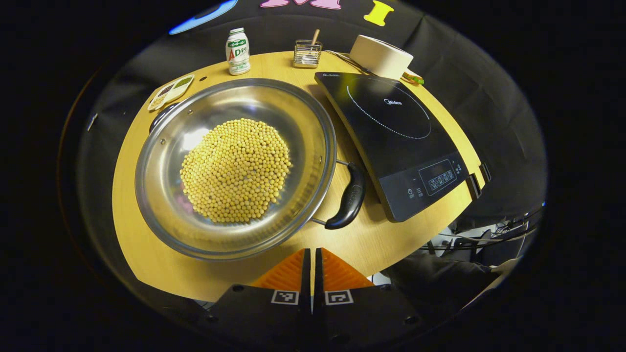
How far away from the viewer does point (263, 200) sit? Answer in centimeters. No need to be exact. 20 cm
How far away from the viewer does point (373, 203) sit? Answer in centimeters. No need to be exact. 23 cm
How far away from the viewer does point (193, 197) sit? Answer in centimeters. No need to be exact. 18 cm
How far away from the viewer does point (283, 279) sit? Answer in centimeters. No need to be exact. 8 cm
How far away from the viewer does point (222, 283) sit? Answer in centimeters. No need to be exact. 15 cm
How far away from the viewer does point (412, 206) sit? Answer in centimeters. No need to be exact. 18 cm
